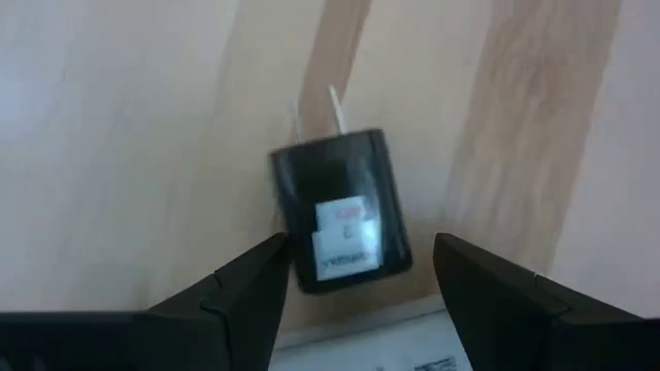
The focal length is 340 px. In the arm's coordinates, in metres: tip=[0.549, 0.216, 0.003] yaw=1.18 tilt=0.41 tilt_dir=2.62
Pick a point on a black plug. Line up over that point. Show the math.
Black plug: pixel (340, 221)
Spot straight below the gripper: (363, 244)
Offset right in the picture ≈ -0.010 m
Offset up in the picture ≈ 0.009 m
Picture right, in the arm's axes = (cos(yaw), sin(yaw)) = (cos(1.18), sin(1.18)) = (0.381, 0.925)
Picture up, in the arm's axes = (-sin(yaw), cos(yaw)) = (-0.925, 0.381)
Move = offset right × picture right + offset up × picture up = -0.010 × (0.381, 0.925) + 0.009 × (-0.925, 0.381) = (-0.012, -0.006) m
Target = tip + move = (0.549, 0.216) + (-0.012, -0.006) = (0.537, 0.210) m
Length of the move = √((-0.012)² + (-0.006)²) = 0.013 m
Lined up already (within 0.02 m)? 0.013 < 0.02, so yes
